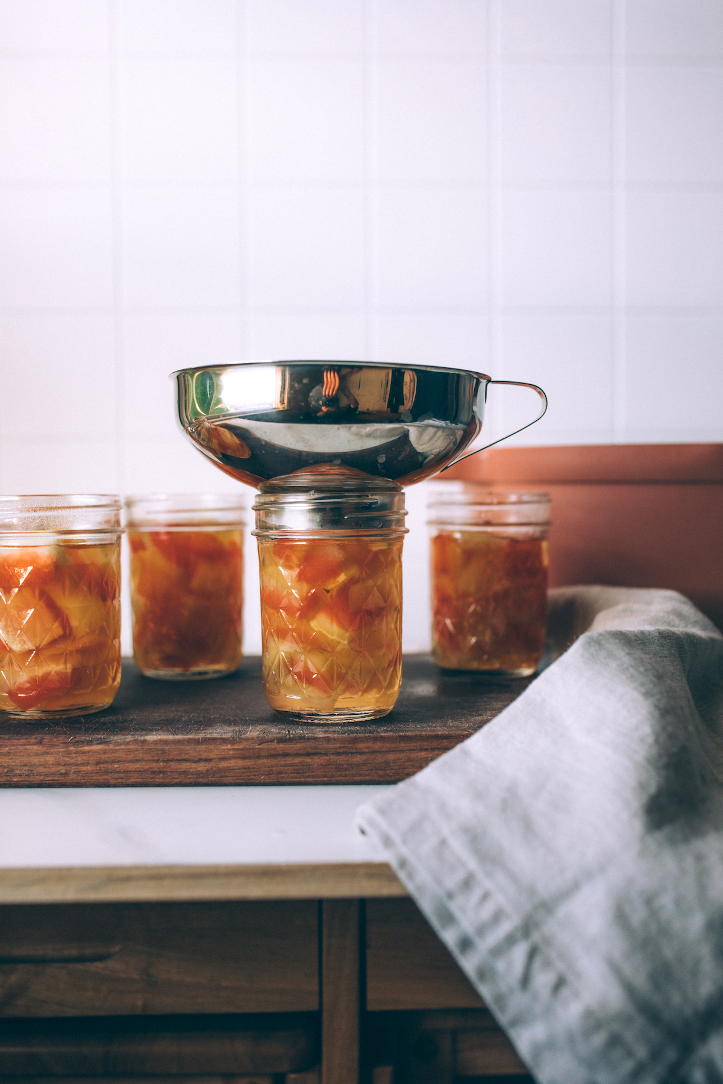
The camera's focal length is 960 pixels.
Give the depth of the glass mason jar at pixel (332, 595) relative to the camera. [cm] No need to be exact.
Approximately 44 cm.
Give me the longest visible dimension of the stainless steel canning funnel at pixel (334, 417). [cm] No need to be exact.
My estimate is 16 cm.
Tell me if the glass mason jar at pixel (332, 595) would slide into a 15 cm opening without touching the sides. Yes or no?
yes
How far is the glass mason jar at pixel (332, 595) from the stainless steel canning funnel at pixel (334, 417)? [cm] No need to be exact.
Somewhere around 8 cm.
